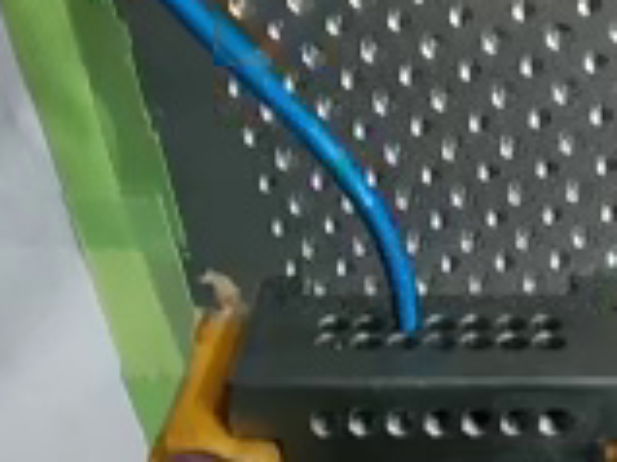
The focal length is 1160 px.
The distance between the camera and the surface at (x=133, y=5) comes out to 387 mm.
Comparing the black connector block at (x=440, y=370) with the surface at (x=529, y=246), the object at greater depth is the surface at (x=529, y=246).
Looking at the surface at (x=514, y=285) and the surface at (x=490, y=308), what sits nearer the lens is the surface at (x=490, y=308).
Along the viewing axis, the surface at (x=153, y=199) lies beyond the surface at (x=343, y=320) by 315 mm.
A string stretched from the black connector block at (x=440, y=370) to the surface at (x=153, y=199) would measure 333 mm.
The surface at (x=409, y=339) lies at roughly 118 mm from the camera.
